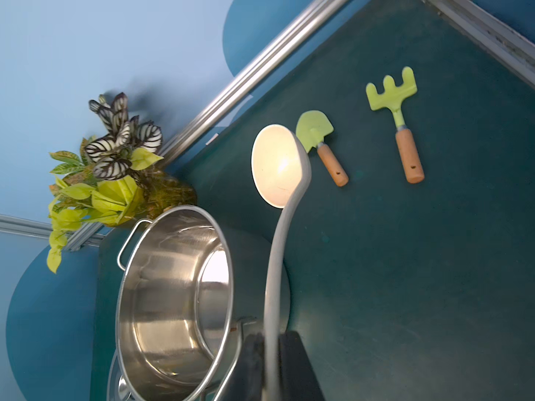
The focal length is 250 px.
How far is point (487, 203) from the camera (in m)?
0.325
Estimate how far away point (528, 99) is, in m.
0.330
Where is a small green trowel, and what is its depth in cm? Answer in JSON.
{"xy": [315, 126], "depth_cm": 50.0}
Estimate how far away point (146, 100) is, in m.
0.573
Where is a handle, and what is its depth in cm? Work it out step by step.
Pixel: (404, 135)
Opposite edges: (401, 129), (417, 182)
Size in pixels = sqrt((417 - 401)^2 + (182 - 129)^2) = 55 px
Actual size: about 8.4 cm
Distance from the camera = focal length * actual size / size in pixels = 250 * 8.4 / 55 = 38.2 cm
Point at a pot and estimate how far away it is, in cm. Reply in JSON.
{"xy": [192, 289], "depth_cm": 56.2}
